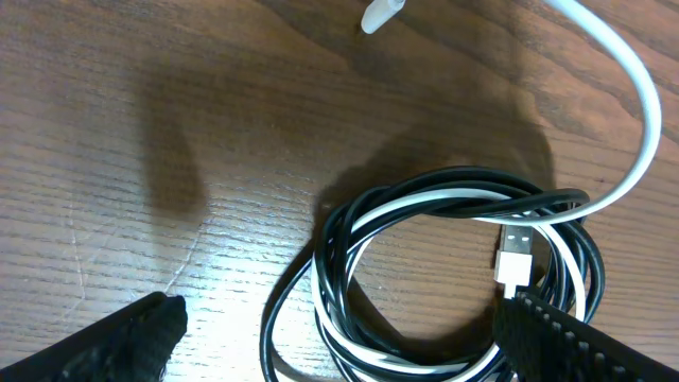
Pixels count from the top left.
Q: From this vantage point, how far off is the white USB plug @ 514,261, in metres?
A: Somewhere near 0.146 metres.
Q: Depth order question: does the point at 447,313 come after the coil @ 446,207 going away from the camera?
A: yep
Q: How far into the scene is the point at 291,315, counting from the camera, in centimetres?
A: Roughly 13.9 centimetres.
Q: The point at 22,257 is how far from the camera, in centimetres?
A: Looks like 11.4 centimetres.
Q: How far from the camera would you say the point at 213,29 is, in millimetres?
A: It's about 111 millimetres away.
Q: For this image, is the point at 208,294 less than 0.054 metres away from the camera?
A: nope
